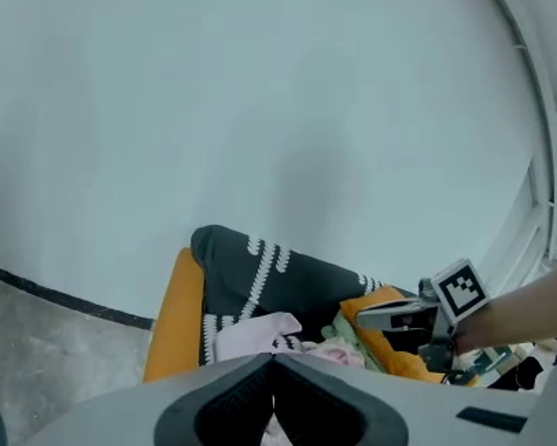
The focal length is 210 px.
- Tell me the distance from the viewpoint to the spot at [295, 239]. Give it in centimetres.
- Looks like 83.8 cm.
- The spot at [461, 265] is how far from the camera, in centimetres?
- About 22.0 cm.
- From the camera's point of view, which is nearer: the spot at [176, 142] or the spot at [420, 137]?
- The spot at [176, 142] is closer.
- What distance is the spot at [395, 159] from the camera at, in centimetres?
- Its depth is about 83.5 cm.
